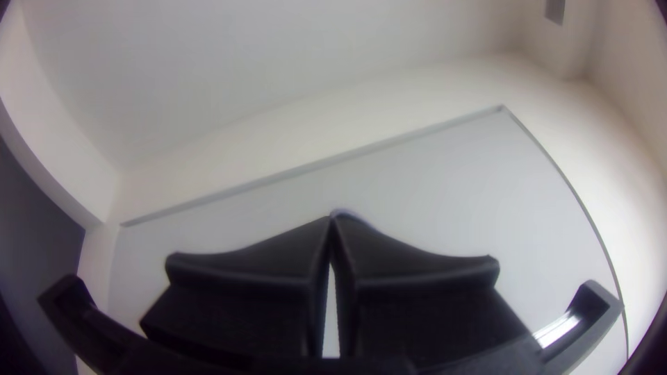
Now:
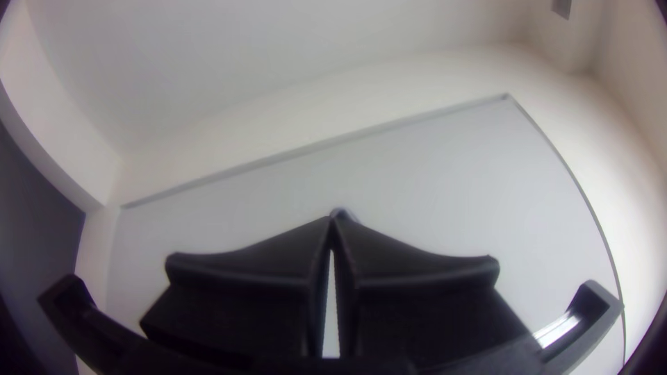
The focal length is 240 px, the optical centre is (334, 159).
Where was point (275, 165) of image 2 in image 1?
[272, 184]
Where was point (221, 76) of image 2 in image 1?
[218, 94]
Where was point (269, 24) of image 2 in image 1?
[264, 42]
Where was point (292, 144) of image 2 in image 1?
[289, 162]
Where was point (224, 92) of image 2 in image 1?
[221, 110]
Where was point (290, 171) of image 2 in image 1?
[288, 190]
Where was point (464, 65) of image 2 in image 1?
[459, 77]
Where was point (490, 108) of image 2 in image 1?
[486, 121]
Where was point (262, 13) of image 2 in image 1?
[257, 30]
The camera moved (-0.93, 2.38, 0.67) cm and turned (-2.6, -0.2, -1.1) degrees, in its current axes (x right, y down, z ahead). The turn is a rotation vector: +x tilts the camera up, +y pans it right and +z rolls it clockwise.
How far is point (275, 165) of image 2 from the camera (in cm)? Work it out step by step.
In image 1: (272, 184)
Lens distortion: small
Without the rotation = (272, 184) rotated by (2.6, 0.2, 1.1) degrees = (273, 172)
Parallax in y = 172 − 165 = 7 px, too small to triangulate
Depth by eye ≈ 76.2 cm
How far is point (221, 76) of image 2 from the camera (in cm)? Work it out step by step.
In image 1: (218, 94)
Lens distortion: too large to triangulate
Depth by eye ≈ 92.0 cm
